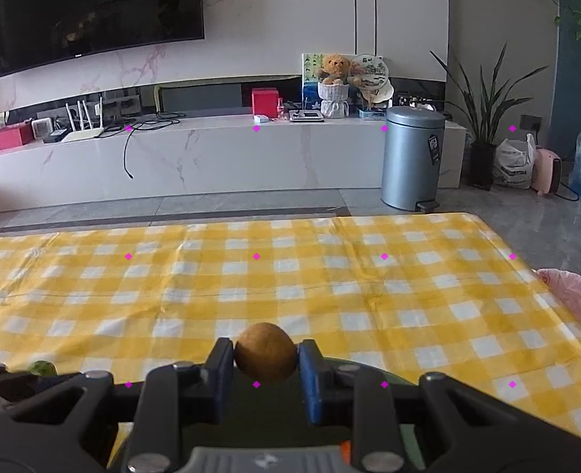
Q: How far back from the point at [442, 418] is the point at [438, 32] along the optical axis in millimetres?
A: About 1641 mm
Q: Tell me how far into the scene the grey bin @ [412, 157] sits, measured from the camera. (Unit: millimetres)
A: About 1487 mm
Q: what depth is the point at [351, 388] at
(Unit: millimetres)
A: About 92 mm
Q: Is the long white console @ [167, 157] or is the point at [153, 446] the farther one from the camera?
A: The long white console @ [167, 157]
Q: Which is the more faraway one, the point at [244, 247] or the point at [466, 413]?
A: The point at [244, 247]
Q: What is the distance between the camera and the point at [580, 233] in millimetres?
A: About 1458 mm
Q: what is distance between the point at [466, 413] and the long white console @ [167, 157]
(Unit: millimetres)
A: About 1704 mm
